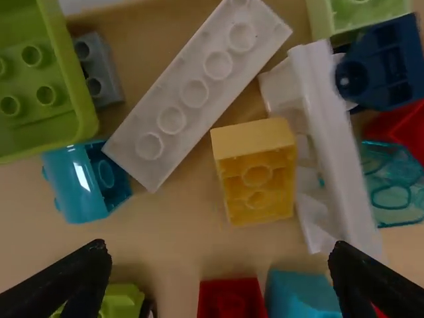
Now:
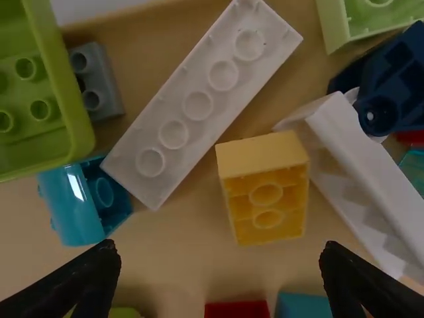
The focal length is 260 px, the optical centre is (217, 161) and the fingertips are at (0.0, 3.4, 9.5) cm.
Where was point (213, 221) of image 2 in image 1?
[208, 203]
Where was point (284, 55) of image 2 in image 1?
[275, 47]
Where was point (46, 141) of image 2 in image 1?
[50, 125]
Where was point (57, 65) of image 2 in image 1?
[65, 52]
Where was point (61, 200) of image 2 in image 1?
[65, 181]
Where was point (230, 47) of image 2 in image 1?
[225, 39]
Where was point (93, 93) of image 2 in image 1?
[96, 80]
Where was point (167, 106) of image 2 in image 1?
[166, 94]
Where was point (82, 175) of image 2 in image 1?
[86, 156]
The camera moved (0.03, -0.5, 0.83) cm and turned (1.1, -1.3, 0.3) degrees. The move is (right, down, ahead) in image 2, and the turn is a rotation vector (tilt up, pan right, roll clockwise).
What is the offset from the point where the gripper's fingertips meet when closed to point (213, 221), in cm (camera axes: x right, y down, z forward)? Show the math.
Same point in image 1: (208, 203)
Lens distortion: small
With the camera's turn undone = (208, 203) rotated by (-1.1, 1.3, -0.3) degrees = (214, 208)
Shift in y = 208 - 221 = -13 px
Pixels from centre = 208 - 161 = 47 px
Depth = (focal length × move down - pixels from centre × move ahead) / shift = (260 × (-0.5) - 47 × 0.83) / (-13) = (-130 - 39.01) / (-13) = -169.01 / (-13) = 13.0 cm
Right of the camera = (x - centre x) × depth / focal length = (213 - 217) × 13.0 / 260 = -0.2 cm
Down from the camera = (y - centre y) × depth / focal length = (221 - 161) × 13.0 / 260 = 3.0 cm
From the fingertips = (right, down, depth) - fingertips = (-0.2, 3.0, 13.0) - (0.0, 3.4, 9.5) = (-0.2, -0.4, 3.5) cm
Between the fingers? no
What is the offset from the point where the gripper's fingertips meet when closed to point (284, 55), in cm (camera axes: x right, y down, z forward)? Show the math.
Same point in image 1: (275, 47)
Lens distortion: small
With the camera's turn undone = (275, 47) rotated by (-1.1, 1.3, -0.3) degrees = (280, 52)
Shift in x = 280 - 284 = -4 px, too small to triangulate
Estimated depth ≈ 10.8 cm
Right of the camera = (x - centre x) × depth / focal length = (284 - 217) × 10.8 / 260 = 2.8 cm
Down from the camera = (y - centre y) × depth / focal length = (55 - 161) × 10.8 / 260 = -4.4 cm
From the fingertips = (right, down, depth) - fingertips = (2.8, -4.4, 10.8) - (0.0, 3.4, 9.5) = (2.8, -7.8, 1.3) cm
Between the fingers? no
